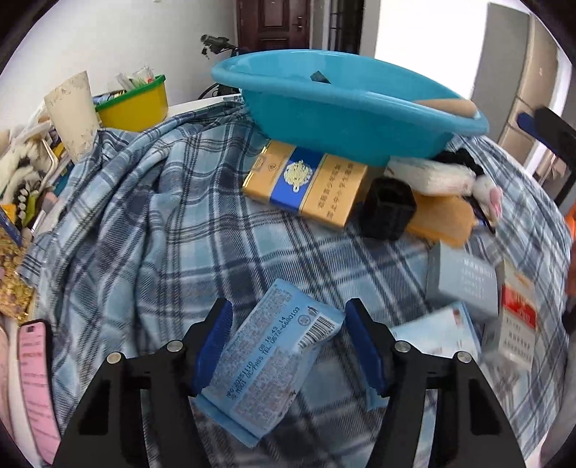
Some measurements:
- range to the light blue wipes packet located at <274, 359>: 0.093 m
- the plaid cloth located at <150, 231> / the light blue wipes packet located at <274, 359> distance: 0.124 m
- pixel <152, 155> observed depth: 0.165 m
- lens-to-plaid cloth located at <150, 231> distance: 0.143 m
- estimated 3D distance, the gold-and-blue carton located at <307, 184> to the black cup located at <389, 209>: 0.062 m
